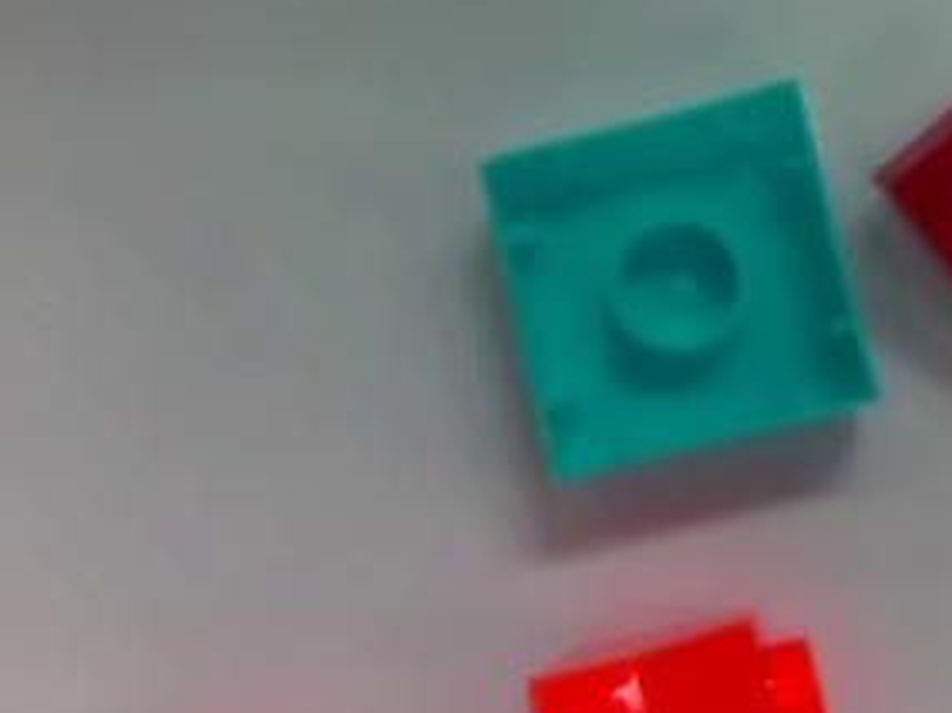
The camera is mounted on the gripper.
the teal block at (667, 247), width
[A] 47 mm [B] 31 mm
B
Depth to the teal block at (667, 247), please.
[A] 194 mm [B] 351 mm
A
